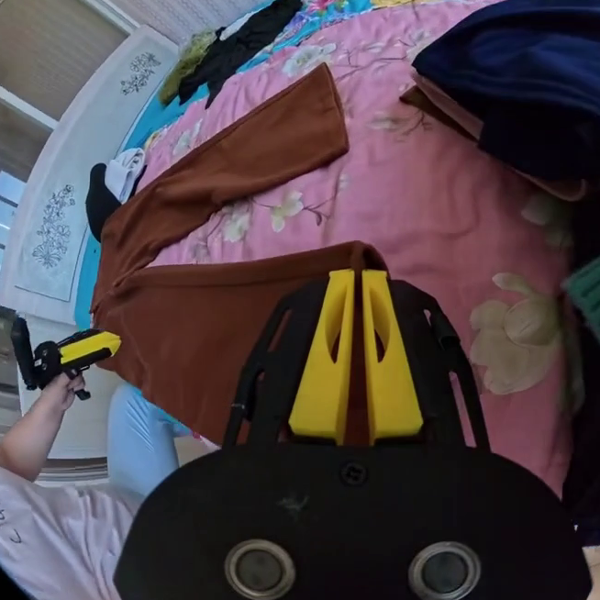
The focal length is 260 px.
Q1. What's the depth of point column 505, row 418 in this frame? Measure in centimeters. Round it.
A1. 13 centimeters.

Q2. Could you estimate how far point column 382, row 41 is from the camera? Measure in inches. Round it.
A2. 9 inches.

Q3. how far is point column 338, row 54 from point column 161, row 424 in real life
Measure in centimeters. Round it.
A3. 79 centimeters.

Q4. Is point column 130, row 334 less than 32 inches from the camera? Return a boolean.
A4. True

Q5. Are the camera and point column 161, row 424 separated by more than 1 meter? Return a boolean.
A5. False

